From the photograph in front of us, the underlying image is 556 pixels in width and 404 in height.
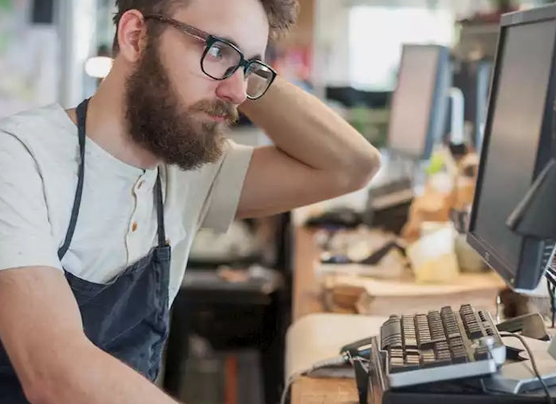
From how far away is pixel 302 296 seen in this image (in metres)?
3.03

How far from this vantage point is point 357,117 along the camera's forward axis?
306 inches

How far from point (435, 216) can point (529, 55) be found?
2.06 m

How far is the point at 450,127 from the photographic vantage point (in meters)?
5.20

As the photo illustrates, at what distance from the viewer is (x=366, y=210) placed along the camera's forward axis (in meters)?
4.55

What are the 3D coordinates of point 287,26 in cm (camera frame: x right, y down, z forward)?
(2, -31, 213)

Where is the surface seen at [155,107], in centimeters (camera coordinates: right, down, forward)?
(-20, -15, 194)

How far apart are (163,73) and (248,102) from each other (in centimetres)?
39

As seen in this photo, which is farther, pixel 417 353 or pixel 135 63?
pixel 135 63

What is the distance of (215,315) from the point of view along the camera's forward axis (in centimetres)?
473

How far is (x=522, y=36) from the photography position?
1.75 m

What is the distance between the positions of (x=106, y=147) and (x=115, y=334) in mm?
308

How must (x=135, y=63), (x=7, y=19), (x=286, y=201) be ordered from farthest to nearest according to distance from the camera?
(x=7, y=19) → (x=286, y=201) → (x=135, y=63)

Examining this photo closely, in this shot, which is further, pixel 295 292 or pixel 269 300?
pixel 269 300

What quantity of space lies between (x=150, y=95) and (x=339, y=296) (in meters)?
0.99

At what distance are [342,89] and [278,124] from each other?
554cm

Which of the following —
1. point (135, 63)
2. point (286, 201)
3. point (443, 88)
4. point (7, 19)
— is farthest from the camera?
point (7, 19)

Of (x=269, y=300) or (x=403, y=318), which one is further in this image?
(x=269, y=300)

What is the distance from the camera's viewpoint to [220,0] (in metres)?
1.95

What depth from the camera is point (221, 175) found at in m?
2.33

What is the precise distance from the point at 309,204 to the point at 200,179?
0.88 ft

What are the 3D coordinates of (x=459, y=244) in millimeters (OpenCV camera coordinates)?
(468, 109, 3120)

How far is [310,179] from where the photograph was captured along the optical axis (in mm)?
2394
